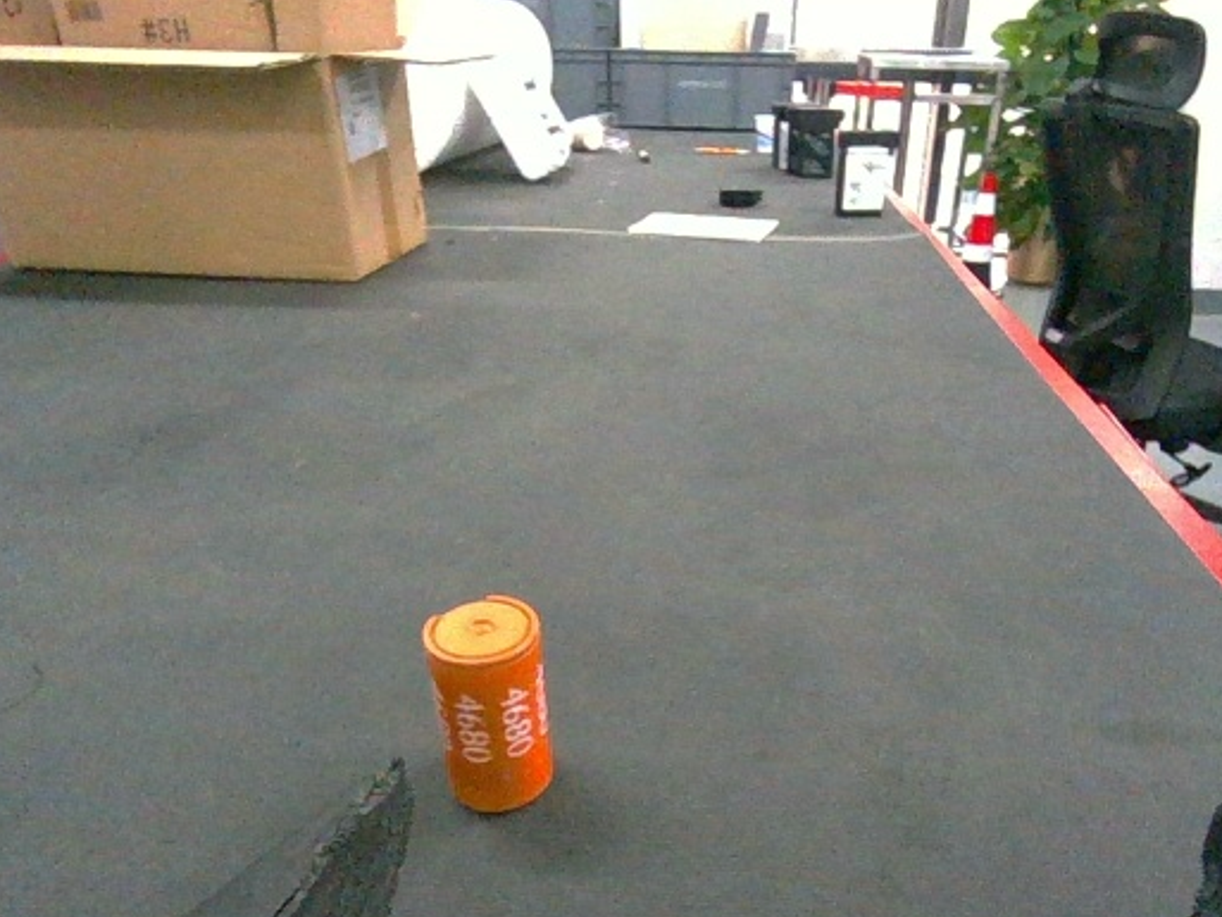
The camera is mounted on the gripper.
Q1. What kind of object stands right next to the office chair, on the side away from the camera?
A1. A leafy green potted plant stands next to the chair.

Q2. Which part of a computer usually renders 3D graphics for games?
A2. The graphics card (GPU)

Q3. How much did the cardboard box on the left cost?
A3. The photo can't tell.

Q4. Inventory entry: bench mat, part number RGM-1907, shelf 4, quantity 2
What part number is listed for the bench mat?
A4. The part number listed for the bench mat is RGM-1907.

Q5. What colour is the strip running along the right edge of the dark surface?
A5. The strip along the right edge is red.

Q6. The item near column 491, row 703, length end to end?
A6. 8.9 centimeters

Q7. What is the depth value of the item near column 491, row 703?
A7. 36.8 centimeters

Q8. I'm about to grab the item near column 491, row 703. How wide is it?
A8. 4.3 centimeters

